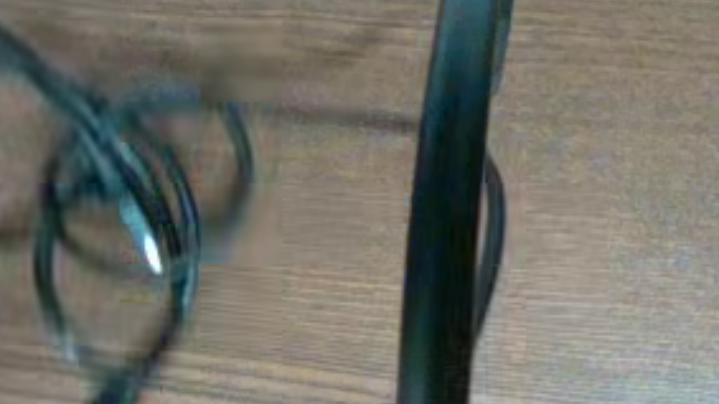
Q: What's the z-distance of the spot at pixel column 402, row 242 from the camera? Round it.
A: 14 in
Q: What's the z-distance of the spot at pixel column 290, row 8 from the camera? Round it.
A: 15 in
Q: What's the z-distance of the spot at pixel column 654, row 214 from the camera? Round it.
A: 13 in
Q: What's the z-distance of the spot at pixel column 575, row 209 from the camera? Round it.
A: 14 in
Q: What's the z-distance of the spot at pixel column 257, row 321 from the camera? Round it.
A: 14 in
